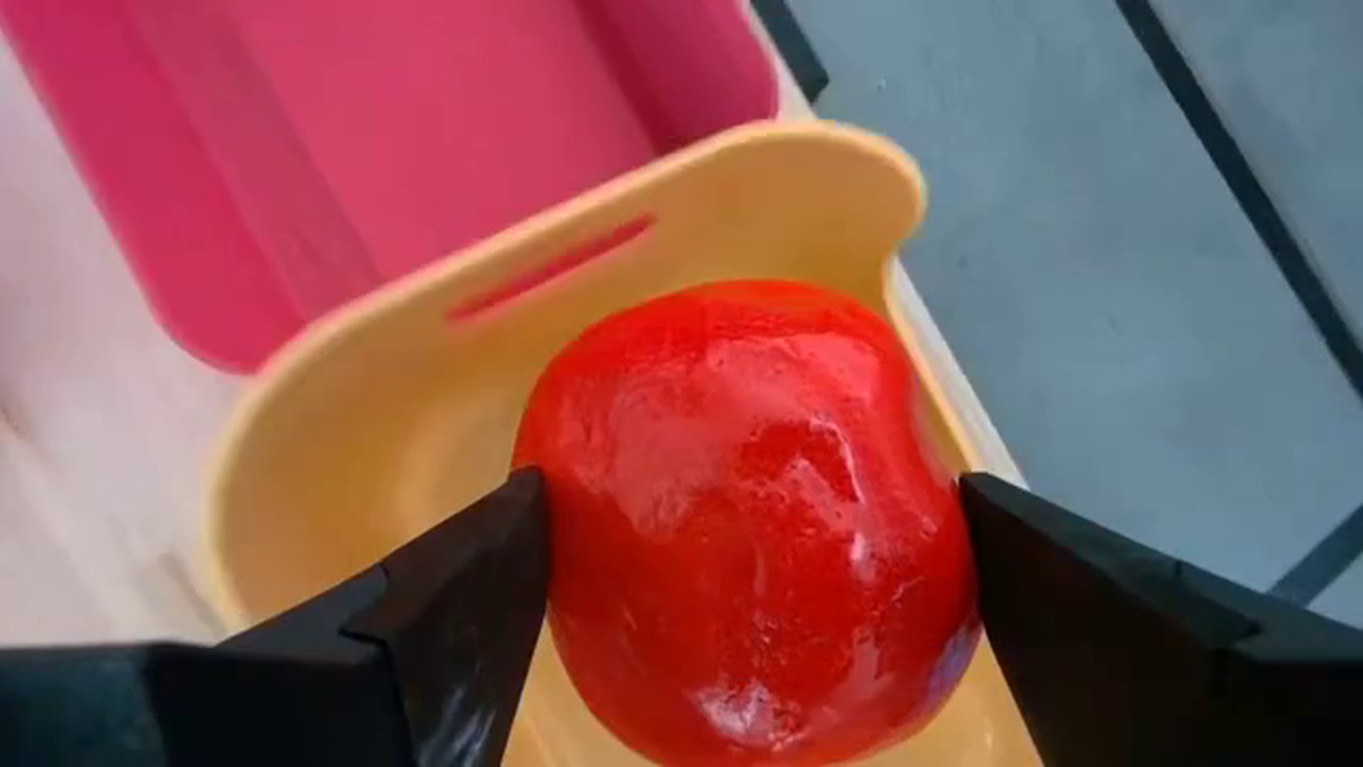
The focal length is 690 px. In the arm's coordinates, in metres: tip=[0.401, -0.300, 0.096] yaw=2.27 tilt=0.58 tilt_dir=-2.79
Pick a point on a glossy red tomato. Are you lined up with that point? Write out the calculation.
Glossy red tomato: at (735, 512)
Where the gripper would land: (758, 506)
Error right in the picture ≈ -0.010 m
Error up in the picture ≈ -0.001 m
Picture right, in the arm's axes = (cos(yaw), sin(yaw)) = (cos(2.27), sin(2.27)) = (-0.644, 0.765)
Picture up, in the arm's axes = (-sin(yaw), cos(yaw)) = (-0.765, -0.644)
Move = error right × picture right + error up × picture up = -0.010 × (-0.644, 0.765) + (-0.001) × (-0.765, -0.644) = (0.007, -0.007) m
New position = tip + move = (0.401, -0.300) + (0.007, -0.007) = (0.408, -0.307) m
Length of the move = √(0.007² + (-0.007)²) = 0.010 m
Lined up (within 0.02 m)? 0.010 < 0.02, so yes
